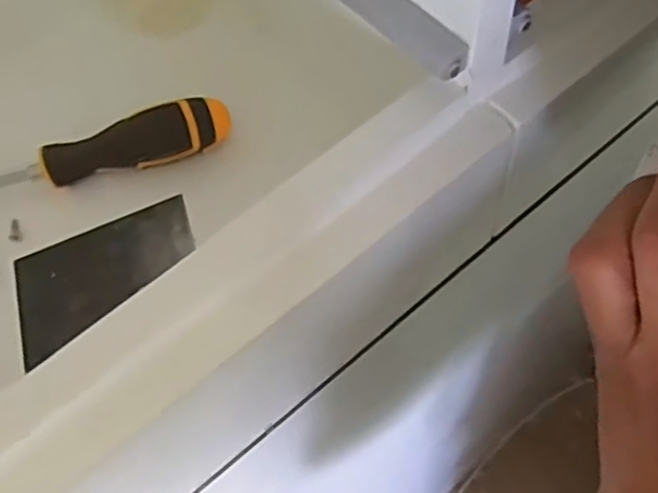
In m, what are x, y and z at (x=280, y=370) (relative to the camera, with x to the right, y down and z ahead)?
(-0.024, 0.062, 0.337)

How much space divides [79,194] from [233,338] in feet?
0.601

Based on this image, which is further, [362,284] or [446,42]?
[362,284]

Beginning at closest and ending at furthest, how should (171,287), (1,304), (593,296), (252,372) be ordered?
(593,296) < (171,287) < (252,372) < (1,304)

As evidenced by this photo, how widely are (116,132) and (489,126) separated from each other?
0.212 m

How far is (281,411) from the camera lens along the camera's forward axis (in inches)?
13.54

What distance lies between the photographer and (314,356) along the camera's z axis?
0.350 metres

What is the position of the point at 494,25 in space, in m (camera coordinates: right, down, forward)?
(0.065, -0.087, 0.262)

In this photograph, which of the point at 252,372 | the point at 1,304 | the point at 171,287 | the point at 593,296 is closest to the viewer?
the point at 593,296

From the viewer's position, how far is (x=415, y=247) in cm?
36.1

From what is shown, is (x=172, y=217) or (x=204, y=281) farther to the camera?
(x=172, y=217)

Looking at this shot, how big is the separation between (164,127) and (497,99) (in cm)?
19.0

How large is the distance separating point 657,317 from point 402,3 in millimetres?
164

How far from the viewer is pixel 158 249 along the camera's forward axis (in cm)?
37.9

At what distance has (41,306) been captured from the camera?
0.373m

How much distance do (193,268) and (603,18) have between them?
0.710 ft

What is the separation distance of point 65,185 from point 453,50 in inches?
9.56

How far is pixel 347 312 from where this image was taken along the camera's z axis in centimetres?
35.4

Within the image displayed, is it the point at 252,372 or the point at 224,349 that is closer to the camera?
the point at 224,349

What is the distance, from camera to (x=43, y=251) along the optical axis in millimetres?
389

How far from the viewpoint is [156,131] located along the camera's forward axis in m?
0.386

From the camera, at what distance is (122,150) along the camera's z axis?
39.0 centimetres

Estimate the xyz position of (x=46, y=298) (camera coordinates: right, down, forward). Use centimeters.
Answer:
(-15.3, 2.8, 37.4)
